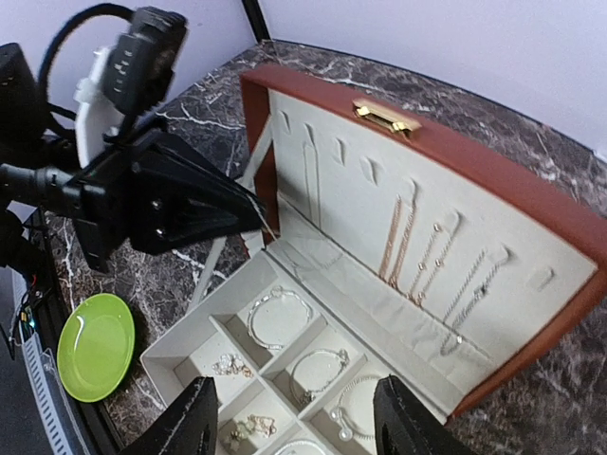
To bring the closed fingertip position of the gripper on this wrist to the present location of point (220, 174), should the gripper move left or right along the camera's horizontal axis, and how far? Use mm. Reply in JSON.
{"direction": "left", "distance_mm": 44}

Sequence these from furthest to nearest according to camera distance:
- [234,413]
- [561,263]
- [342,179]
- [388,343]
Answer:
[234,413]
[388,343]
[342,179]
[561,263]

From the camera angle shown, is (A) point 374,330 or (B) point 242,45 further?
(B) point 242,45

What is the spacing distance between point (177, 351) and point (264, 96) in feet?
0.859

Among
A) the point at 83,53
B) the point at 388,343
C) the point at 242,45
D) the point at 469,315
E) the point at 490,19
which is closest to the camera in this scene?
the point at 469,315

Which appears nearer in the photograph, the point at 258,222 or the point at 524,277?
the point at 524,277

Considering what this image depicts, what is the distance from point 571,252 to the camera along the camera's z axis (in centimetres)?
9.7

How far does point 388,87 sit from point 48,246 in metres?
0.703

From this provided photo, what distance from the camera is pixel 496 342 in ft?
0.501

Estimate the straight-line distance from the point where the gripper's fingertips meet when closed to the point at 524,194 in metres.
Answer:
0.105

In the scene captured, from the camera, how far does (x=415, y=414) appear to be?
68mm

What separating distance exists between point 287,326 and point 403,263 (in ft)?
0.545

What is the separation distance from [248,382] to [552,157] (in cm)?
47.7

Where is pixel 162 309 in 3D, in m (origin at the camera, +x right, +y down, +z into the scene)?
(-0.165, 0.101, 0.374)

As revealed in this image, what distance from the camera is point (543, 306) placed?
0.385ft

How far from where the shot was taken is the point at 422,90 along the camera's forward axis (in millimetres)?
485

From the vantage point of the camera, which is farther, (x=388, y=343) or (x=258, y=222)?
(x=388, y=343)

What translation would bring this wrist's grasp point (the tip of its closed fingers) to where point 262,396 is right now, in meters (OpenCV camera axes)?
(-0.032, 0.113, 0.195)

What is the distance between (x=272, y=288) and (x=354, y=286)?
0.388 ft

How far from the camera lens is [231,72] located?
687mm

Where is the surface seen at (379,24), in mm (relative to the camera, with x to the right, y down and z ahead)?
(161, -387, 519)

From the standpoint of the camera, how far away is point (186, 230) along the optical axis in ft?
0.631

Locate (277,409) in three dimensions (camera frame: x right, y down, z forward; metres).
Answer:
(-0.017, 0.174, 0.278)

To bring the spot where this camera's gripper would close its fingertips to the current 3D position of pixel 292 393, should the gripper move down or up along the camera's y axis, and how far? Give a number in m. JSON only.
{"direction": "down", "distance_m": 0.106}

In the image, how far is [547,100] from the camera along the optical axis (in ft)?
1.220

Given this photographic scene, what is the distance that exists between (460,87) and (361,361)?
0.494 meters

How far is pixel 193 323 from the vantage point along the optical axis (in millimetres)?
311
